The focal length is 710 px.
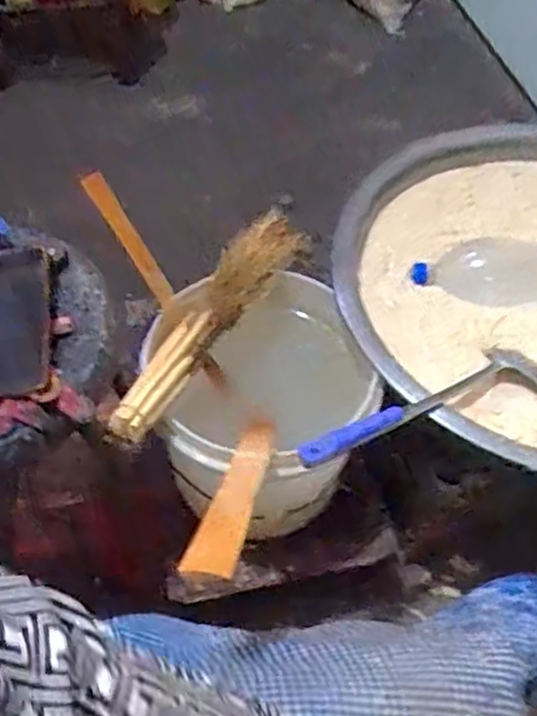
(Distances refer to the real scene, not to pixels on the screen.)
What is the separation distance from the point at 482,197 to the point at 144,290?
51.1 cm

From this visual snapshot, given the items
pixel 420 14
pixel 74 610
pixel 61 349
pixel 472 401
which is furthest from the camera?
pixel 420 14

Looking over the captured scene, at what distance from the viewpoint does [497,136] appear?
0.985 m

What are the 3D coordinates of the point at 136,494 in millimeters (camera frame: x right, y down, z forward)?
(-205, 213, 1084)

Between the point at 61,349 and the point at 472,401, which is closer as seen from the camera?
the point at 61,349

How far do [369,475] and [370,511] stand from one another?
0.184 ft

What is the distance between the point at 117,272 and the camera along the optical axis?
1.070 m

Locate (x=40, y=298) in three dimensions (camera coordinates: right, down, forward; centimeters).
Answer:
(-22.9, -5.9, 70.7)

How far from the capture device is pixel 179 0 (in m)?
1.894

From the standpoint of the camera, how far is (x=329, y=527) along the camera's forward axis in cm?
89.2

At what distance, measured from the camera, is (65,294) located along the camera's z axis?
0.708m

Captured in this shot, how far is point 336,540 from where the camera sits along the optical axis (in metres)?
0.899

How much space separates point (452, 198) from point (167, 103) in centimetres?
112.2

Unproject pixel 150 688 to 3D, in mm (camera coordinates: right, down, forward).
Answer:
(-51, 144, 298)

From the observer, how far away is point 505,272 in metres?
0.873

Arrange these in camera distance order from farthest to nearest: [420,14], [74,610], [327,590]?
[420,14]
[327,590]
[74,610]

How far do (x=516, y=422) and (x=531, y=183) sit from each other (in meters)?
0.383

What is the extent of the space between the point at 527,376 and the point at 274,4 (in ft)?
4.791

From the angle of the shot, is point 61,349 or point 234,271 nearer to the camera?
point 61,349

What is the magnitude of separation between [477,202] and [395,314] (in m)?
0.224

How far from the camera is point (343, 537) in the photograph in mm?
898

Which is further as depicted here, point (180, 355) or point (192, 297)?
point (192, 297)

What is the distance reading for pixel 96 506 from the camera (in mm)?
1072
